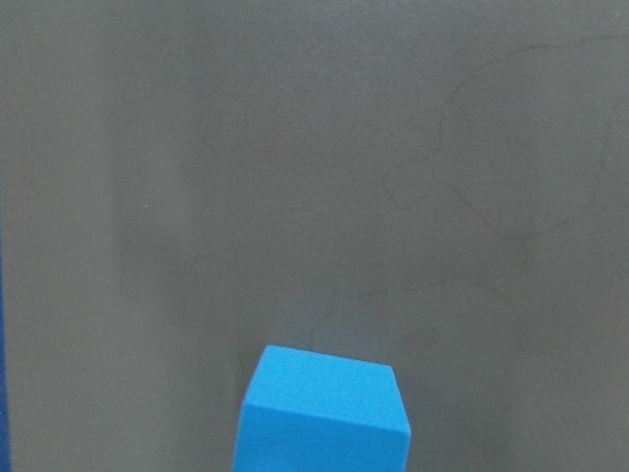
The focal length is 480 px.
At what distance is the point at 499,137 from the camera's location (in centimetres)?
17.7

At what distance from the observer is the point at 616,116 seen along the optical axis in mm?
176

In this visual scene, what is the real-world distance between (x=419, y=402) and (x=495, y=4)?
152 millimetres

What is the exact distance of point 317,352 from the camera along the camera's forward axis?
18.8 centimetres

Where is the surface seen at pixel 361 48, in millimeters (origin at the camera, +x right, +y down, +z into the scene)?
(17, -69, 175)

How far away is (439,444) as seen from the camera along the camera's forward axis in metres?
0.19

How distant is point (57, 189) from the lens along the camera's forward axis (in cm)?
18.4

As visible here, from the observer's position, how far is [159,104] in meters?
0.18

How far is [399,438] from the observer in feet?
0.44

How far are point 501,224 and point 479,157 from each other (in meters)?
0.03

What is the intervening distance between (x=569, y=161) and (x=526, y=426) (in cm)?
10.4

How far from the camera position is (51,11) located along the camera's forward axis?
0.18 m

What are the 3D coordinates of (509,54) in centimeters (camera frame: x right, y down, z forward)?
(7.1, -6.7, 17.4)

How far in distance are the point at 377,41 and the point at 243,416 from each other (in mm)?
136

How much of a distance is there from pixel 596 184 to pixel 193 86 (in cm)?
15.5

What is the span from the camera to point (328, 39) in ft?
0.57

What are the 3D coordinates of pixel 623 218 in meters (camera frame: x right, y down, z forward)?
(0.116, -0.006, 0.178)

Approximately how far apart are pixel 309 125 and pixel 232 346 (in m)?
0.09
